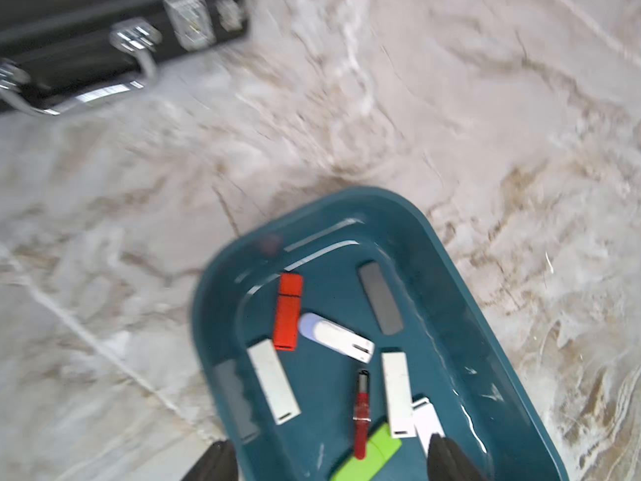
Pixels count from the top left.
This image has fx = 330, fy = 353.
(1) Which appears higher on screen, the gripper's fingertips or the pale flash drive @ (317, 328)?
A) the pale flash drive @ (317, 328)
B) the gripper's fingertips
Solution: A) the pale flash drive @ (317, 328)
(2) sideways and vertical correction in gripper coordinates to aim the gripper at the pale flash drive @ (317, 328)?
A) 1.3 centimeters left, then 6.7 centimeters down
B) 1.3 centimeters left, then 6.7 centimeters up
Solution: A) 1.3 centimeters left, then 6.7 centimeters down
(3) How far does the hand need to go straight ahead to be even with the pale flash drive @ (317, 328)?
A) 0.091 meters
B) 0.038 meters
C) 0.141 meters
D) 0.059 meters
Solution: C) 0.141 meters
